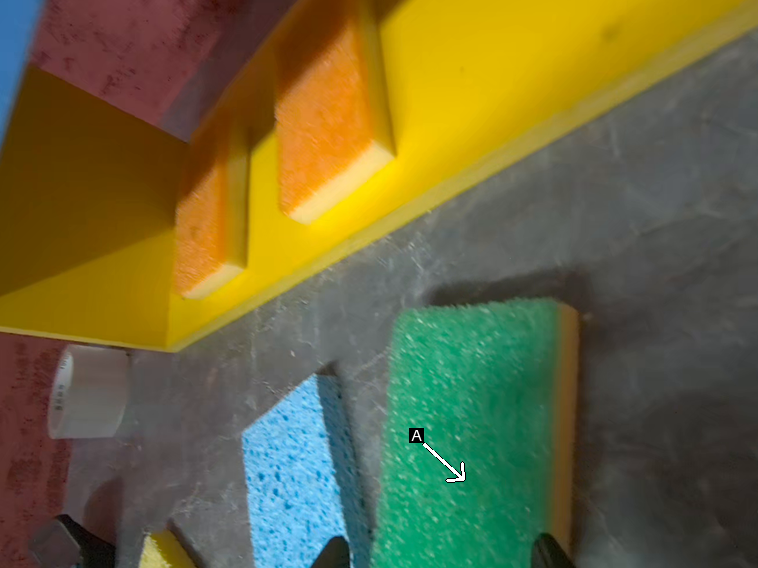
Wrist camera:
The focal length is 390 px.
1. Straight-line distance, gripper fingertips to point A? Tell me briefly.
The straight-line distance between the gripper tips and point A is 1.4 inches.
